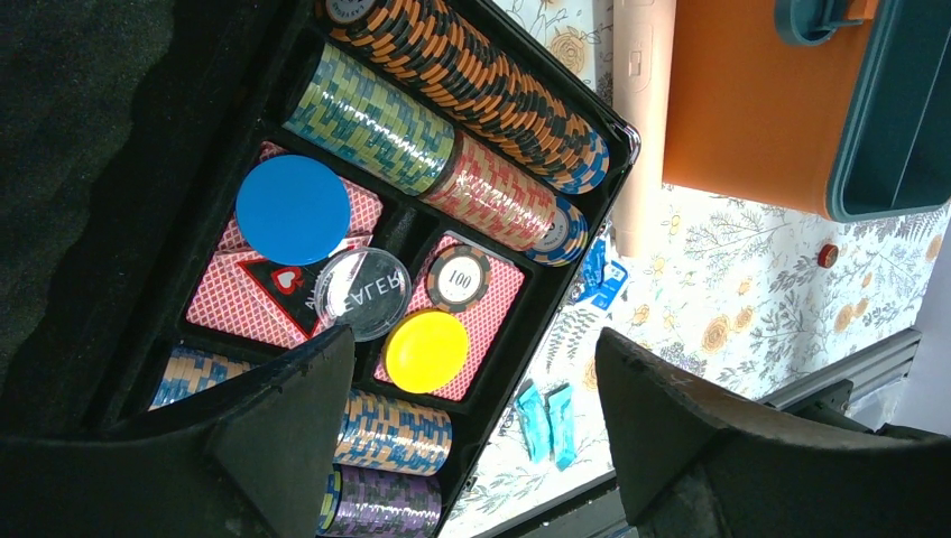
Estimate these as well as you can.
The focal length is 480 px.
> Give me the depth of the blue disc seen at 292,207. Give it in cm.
Roughly 21.7 centimetres from the viewpoint.
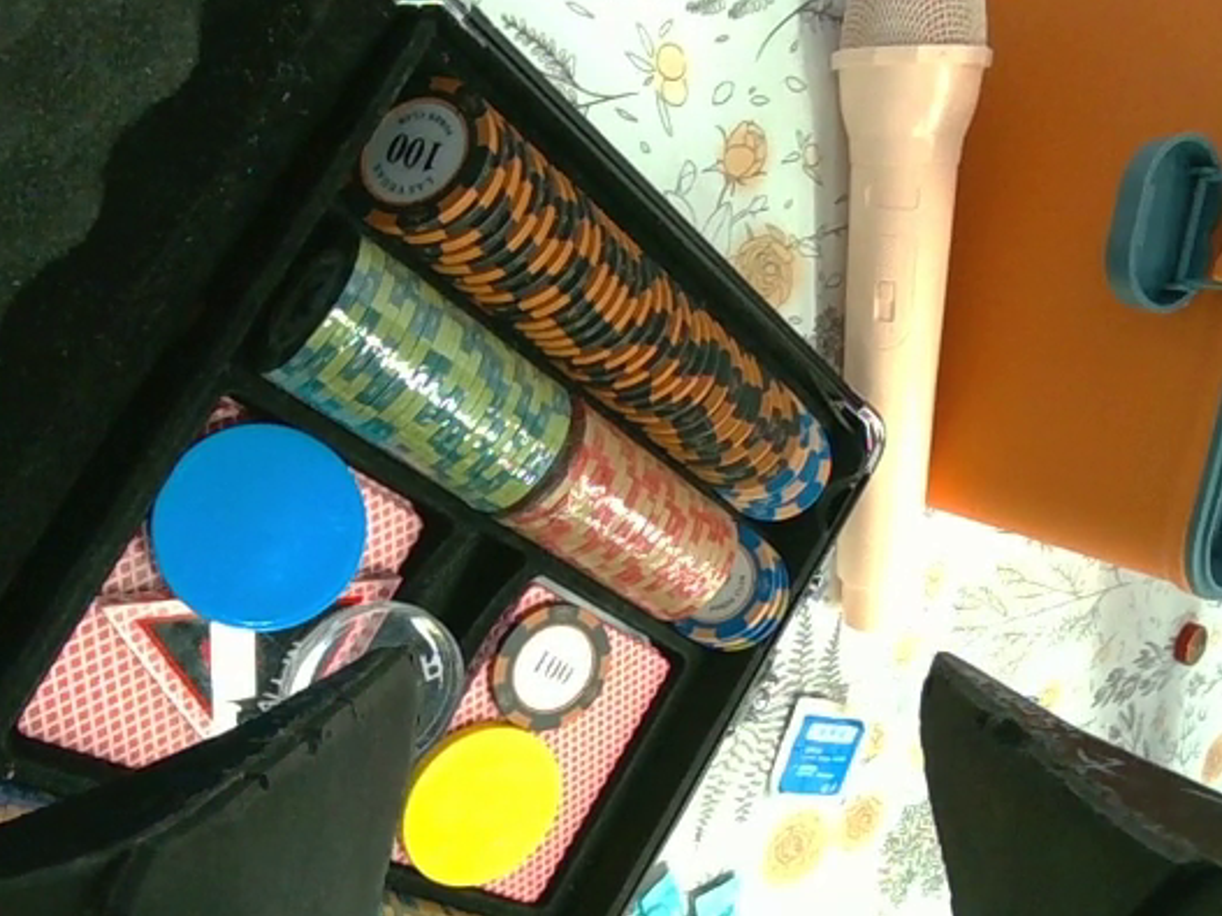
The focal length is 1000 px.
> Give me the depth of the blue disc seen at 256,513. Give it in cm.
Roughly 23.7 centimetres from the viewpoint.
